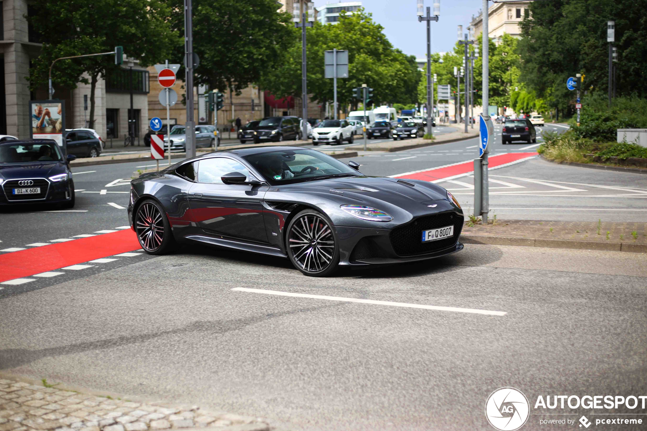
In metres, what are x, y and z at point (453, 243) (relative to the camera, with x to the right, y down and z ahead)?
(1.37, 0.30, 8.15)

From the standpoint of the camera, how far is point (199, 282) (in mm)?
7678

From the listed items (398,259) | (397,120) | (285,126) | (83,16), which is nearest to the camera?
(398,259)

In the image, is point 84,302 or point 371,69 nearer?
point 84,302

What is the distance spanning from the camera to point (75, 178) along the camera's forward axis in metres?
24.4

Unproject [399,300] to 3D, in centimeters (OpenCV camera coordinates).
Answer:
(65, 72, 657)

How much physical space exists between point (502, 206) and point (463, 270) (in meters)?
6.62

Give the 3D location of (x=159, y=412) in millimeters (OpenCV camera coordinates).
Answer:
(-821, 986, 3860)

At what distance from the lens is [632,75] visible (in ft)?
167

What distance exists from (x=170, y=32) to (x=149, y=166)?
2217 centimetres

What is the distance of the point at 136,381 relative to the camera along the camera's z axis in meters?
4.58

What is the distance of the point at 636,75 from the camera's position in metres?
50.9

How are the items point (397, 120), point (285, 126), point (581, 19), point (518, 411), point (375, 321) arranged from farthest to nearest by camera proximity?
1. point (397, 120)
2. point (581, 19)
3. point (285, 126)
4. point (375, 321)
5. point (518, 411)

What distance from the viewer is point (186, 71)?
21.7 metres

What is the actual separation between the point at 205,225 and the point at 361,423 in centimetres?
537

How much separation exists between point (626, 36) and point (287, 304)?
167 feet

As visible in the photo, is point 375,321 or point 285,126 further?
point 285,126

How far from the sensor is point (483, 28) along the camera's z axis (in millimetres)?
11933

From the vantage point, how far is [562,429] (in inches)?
147

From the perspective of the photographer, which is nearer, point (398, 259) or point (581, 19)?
point (398, 259)

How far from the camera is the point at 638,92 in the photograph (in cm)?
5143

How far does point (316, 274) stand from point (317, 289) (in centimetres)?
58

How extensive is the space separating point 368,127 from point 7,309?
55.1 m
